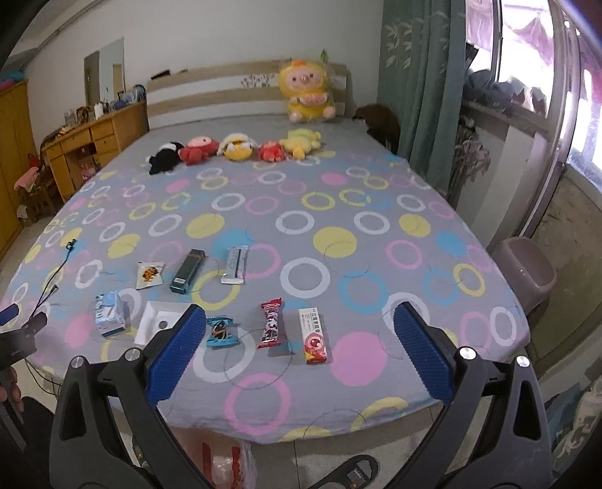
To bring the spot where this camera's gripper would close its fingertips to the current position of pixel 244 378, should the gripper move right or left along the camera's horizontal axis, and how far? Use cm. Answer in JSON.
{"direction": "left", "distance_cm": 9.0}

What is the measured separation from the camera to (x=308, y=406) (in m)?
0.279

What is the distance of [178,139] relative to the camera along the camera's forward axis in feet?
4.226

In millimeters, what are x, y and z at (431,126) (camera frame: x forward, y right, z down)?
(997, 700, -619)

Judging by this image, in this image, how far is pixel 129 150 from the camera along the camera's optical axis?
1220 millimetres

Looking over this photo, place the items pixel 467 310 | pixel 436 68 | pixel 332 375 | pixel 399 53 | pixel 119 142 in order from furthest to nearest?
pixel 119 142 → pixel 399 53 → pixel 436 68 → pixel 467 310 → pixel 332 375

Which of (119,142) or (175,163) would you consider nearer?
(175,163)

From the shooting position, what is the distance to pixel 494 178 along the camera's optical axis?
2.538 ft

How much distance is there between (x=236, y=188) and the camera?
29.99 inches

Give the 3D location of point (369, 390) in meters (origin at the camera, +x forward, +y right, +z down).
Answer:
(0.296, 0.106, 0.233)

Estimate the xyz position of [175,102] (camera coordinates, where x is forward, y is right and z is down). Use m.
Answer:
(1.515, -1.094, -1.193)

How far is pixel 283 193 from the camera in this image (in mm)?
732

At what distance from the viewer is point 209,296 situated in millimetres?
426

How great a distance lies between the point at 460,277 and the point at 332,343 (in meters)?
0.366

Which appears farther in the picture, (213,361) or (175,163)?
(175,163)

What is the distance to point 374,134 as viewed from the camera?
148.4 cm

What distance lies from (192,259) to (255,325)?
0.214 metres

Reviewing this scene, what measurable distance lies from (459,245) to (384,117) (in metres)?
1.278

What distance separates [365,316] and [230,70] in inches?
77.26

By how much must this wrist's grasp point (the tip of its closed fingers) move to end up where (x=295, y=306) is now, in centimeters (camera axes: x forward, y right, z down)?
(29.3, -1.3, 8.5)

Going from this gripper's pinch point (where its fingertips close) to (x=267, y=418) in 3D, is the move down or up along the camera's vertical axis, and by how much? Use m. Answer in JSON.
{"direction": "down", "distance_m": 0.224}

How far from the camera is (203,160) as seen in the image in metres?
0.969

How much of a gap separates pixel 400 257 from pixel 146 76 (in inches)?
94.48

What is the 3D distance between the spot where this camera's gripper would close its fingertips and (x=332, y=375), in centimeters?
26.1

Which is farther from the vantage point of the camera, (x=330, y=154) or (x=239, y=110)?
(x=239, y=110)

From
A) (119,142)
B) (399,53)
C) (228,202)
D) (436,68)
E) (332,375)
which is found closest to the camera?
(332,375)

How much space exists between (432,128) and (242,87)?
1.452 m
